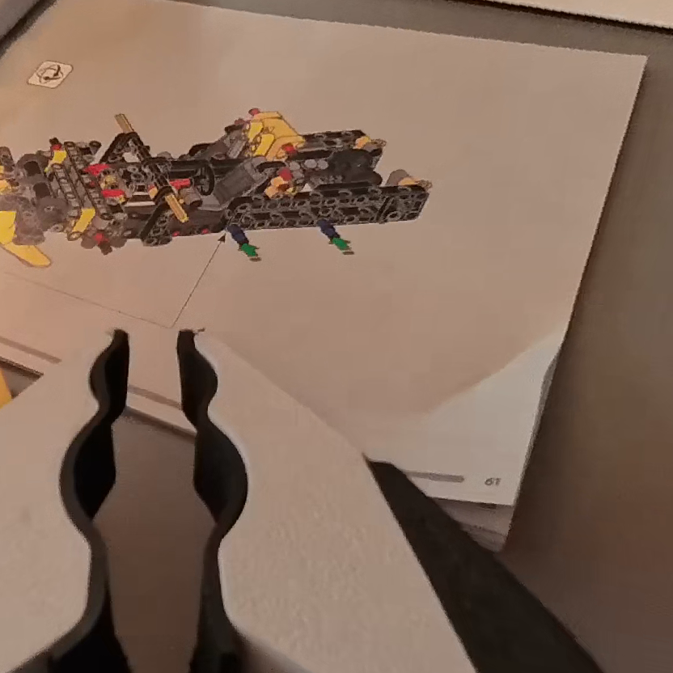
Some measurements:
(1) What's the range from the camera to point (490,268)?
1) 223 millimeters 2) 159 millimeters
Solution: 1) 223 millimeters
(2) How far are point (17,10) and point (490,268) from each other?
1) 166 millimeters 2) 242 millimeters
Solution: 2) 242 millimeters
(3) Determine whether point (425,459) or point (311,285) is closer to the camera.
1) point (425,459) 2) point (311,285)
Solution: 1) point (425,459)
